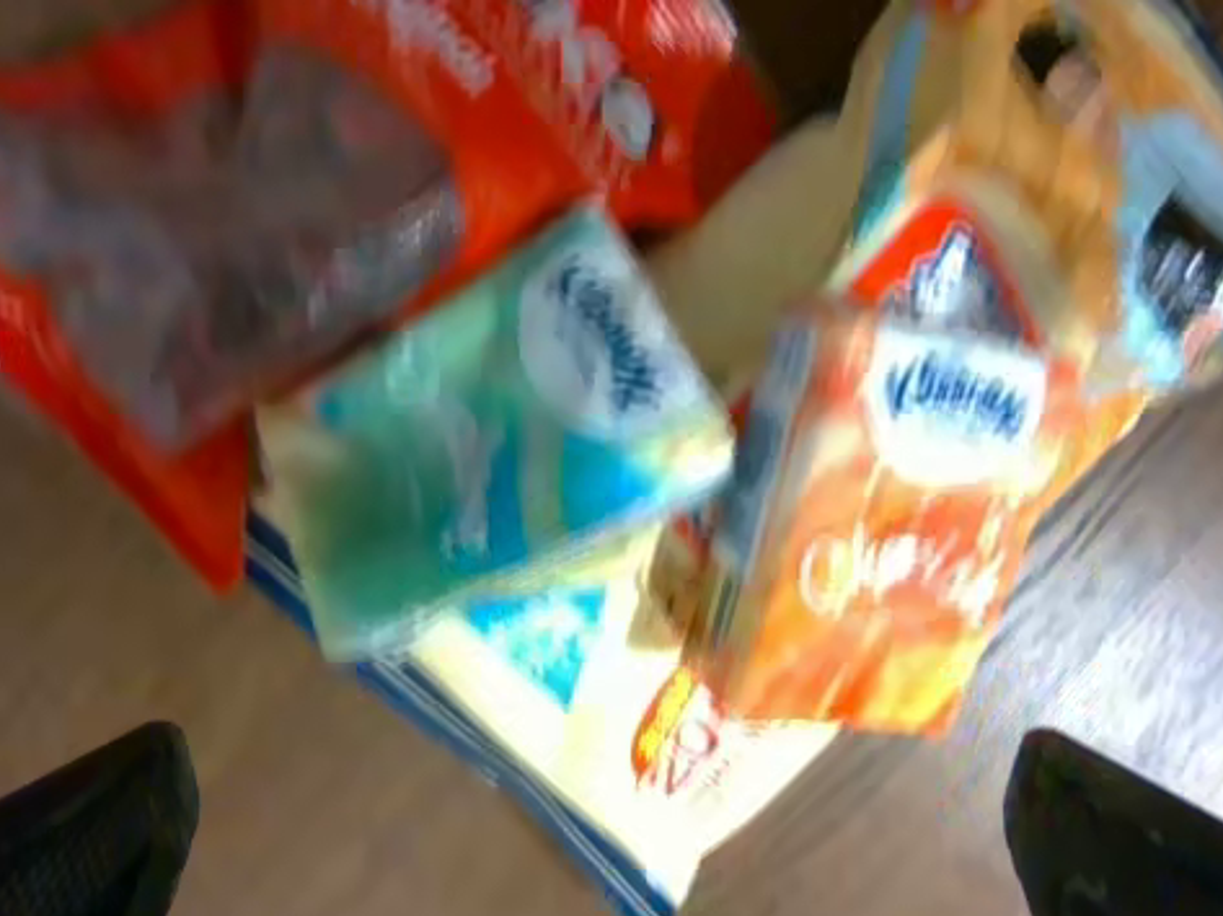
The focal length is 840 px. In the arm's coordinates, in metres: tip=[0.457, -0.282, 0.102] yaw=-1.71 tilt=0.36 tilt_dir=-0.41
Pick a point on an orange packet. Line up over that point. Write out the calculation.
Orange packet: at (914, 492)
Spot straight below the gripper: (561, 612)
Error right in the image ≈ 0.059 m
Error up in the image ≈ 0.026 m
Image right, in the arm's axes = (cos(yaw), sin(yaw)) = (cos(-1.71), sin(-1.71)) = (-0.139, -0.990)
Image up, in the arm's axes = (-sin(yaw), cos(yaw)) = (0.990, -0.139)
Move = error right × image right + error up × image up = 0.059 × (-0.139, -0.990) + 0.026 × (0.990, -0.139) = (0.018, -0.062) m
Goal = tip + move = (0.457, -0.282) + (0.018, -0.062) = (0.475, -0.344) m
Length of the move = √(0.018² + (-0.062)²) = 0.065 m
Already lined up (within 0.02 m)? 0.065 ≥ 0.02, so no
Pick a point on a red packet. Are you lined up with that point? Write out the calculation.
Red packet: at (166, 210)
Spot straight below the gripper: (561, 612)
Error right in the image ≈ -0.067 m
Error up in the image ≈ 0.072 m
Image right, in the arm's axes = (cos(yaw), sin(yaw)) = (cos(-1.71), sin(-1.71)) = (-0.139, -0.990)
Image up, in the arm's axes = (-sin(yaw), cos(yaw)) = (0.990, -0.139)
Move = error right × image right + error up × image up = -0.067 × (-0.139, -0.990) + 0.072 × (0.990, -0.139) = (0.081, 0.056) m
Goal = tip + move = (0.457, -0.282) + (0.081, 0.056) = (0.538, -0.226) m
Length of the move = √(0.081² + 0.056²) = 0.098 m
Lined up (within 0.02 m)? 0.098 ≥ 0.02, so no
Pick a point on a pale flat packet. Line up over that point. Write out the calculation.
Pale flat packet: at (632, 712)
Spot straight below the gripper: (561, 612)
Error right in the image ≈ 0.015 m
Error up in the image ≈ -0.024 m
Image right, in the arm's axes = (cos(yaw), sin(yaw)) = (cos(-1.71), sin(-1.71)) = (-0.139, -0.990)
Image up, in the arm's axes = (-sin(yaw), cos(yaw)) = (0.990, -0.139)
Move = error right × image right + error up × image up = 0.015 × (-0.139, -0.990) + (-0.024) × (0.990, -0.139) = (-0.026, -0.012) m
Goal = tip + move = (0.457, -0.282) + (-0.026, -0.012) = (0.431, -0.294) m
Length of the move = √((-0.026)² + (-0.012)²) = 0.029 m
Already lined up (within 0.02 m)? 0.029 ≥ 0.02, so no
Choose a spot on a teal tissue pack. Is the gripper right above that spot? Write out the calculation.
Teal tissue pack: at (502, 412)
Spot straight below the gripper: (561, 612)
Error right in the image ≈ -0.011 m
Error up in the image ≈ 0.039 m
Image right, in the arm's axes = (cos(yaw), sin(yaw)) = (cos(-1.71), sin(-1.71)) = (-0.139, -0.990)
Image up, in the arm's axes = (-sin(yaw), cos(yaw)) = (0.990, -0.139)
Move = error right × image right + error up × image up = -0.011 × (-0.139, -0.990) + 0.039 × (0.990, -0.139) = (0.040, 0.005) m
Goal = tip + move = (0.457, -0.282) + (0.040, 0.005) = (0.497, -0.277) m
Length of the move = √(0.040² + 0.005²) = 0.040 m
Lined up (within 0.02 m)? 0.040 ≥ 0.02, so no
